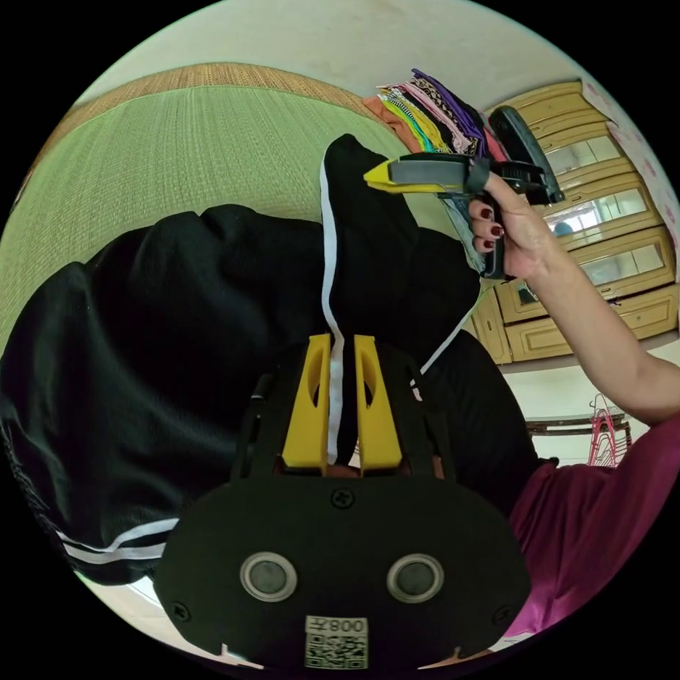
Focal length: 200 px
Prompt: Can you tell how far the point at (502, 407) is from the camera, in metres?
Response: 0.382 m

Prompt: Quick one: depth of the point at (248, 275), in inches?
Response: 7.2 in

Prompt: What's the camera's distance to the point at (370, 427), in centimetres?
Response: 7.2 cm

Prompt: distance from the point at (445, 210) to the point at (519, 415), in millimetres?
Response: 757 mm

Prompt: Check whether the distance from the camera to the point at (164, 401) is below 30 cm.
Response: yes

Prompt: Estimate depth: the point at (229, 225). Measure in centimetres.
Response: 15.8 cm

